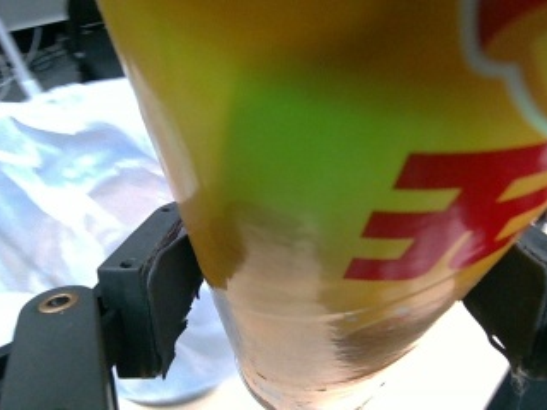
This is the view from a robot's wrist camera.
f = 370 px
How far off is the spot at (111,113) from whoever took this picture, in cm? 33.0
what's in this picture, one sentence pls A shiny yellow and green can with red markings sits between black gripper jaws, with a crumpled-looking pale bluish-white item behind it.
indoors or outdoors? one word Indoors
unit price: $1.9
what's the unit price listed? The unit price is $1.9.
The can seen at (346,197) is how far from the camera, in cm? 4.0
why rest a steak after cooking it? So it keeps its juices
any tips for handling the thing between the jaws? Grip gently, avoid denting it
